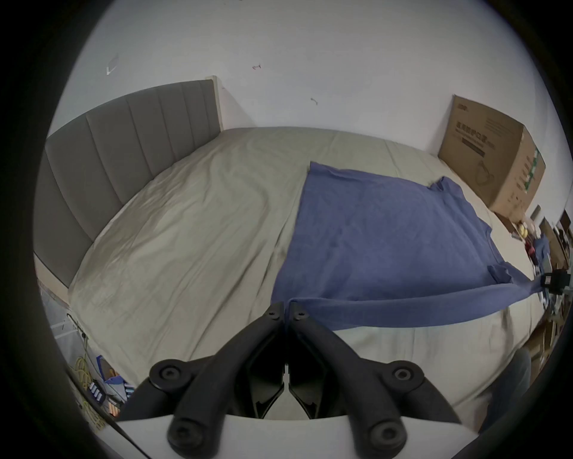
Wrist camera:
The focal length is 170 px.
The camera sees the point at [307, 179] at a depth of 42.2 cm.
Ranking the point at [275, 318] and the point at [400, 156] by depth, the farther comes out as the point at [400, 156].
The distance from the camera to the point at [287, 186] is 40.4 cm.
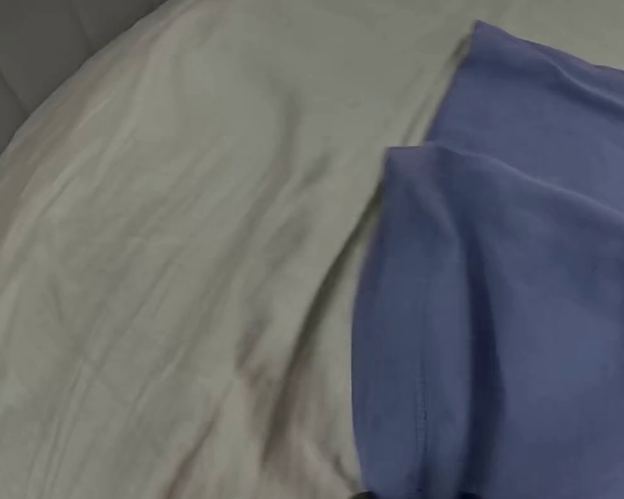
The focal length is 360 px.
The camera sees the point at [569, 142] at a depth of 15.0 cm.
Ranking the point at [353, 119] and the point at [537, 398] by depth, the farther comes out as the point at [353, 119].
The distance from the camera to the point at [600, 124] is 15.2 cm.
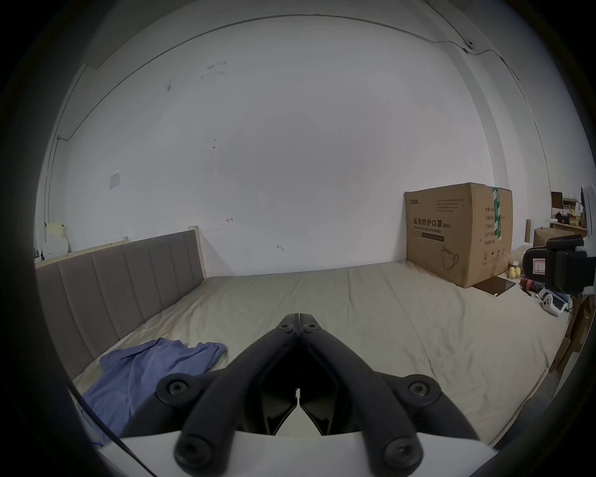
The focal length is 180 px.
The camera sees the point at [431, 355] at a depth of 30.9 cm.
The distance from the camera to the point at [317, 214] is 113.6 cm.
